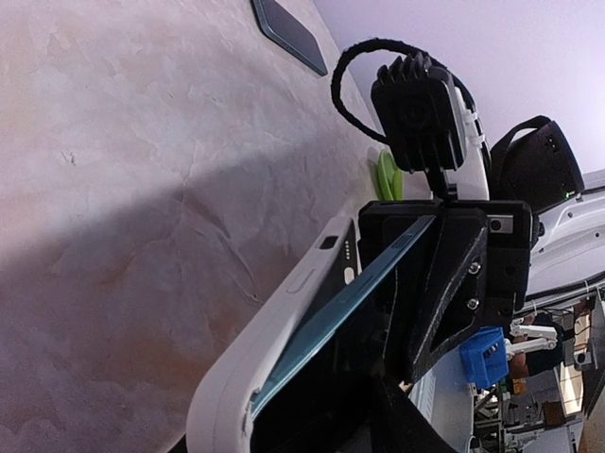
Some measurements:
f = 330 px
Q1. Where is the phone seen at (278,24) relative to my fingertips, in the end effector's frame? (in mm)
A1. 26 millimetres to the left, 144 millimetres up and 303 millimetres forward

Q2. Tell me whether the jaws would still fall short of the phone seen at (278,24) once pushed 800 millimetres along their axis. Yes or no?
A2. No

